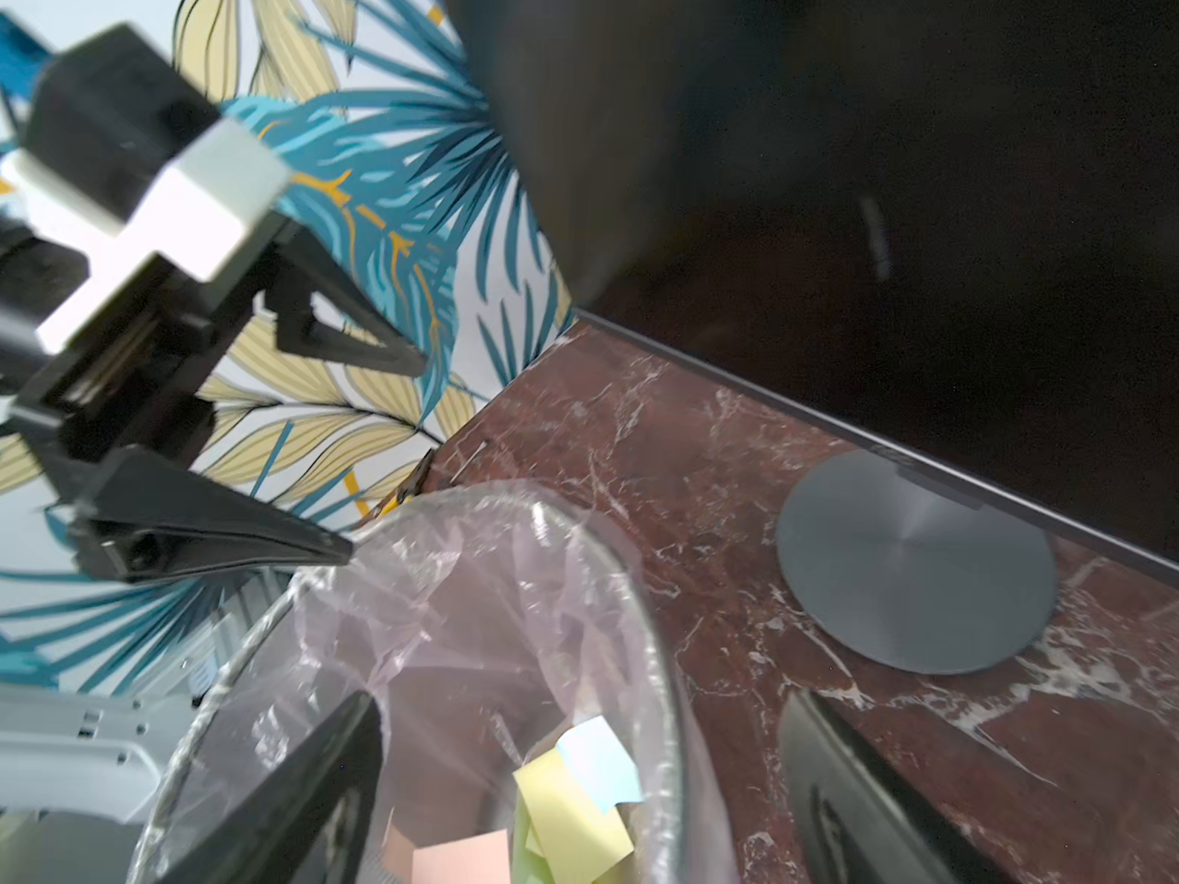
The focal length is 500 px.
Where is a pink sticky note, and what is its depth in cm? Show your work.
Pixel: (464, 854)
Endpoints: (412, 856), (509, 856)
Size in pixels = 509 - 412 = 97 px
True size ~ 5.3 cm
Distance = focal length * true size / size in pixels = 500 * 5.3 / 97 = 27.3 cm
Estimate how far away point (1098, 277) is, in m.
0.172
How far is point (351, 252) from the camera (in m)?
0.624
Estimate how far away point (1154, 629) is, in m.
0.350
